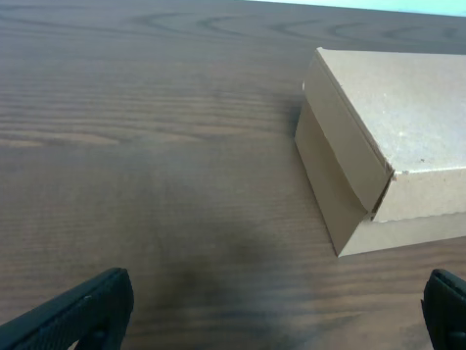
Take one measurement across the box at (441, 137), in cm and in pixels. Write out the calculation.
Real size ~ 15.7 cm
Edge pixels: (441, 55), (441, 238)
Size in pixels = 238 - 55 = 183 px
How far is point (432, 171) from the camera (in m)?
0.175
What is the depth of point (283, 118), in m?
0.353
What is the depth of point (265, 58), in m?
0.434
